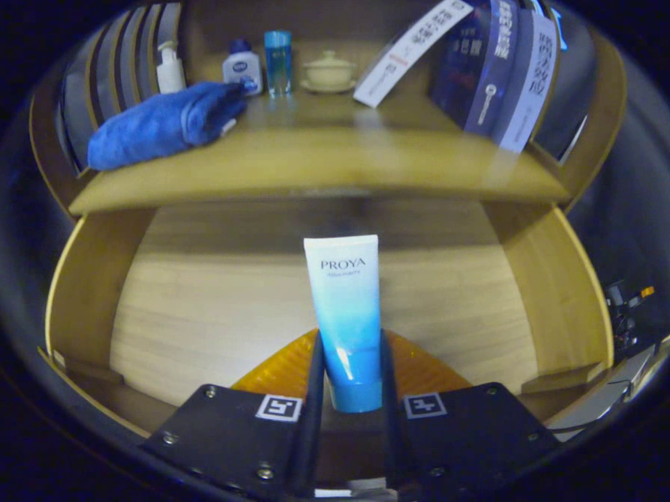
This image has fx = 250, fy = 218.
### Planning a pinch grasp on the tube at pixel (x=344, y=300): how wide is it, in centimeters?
Approximately 3.4 cm.

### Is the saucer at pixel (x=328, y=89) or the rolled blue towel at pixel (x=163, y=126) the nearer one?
The rolled blue towel.

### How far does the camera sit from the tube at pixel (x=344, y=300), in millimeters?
Approximately 121 mm.

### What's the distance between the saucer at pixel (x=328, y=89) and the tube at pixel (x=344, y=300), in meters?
Approximately 0.323 m.

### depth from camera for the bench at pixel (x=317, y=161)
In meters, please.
Approximately 0.174 m.

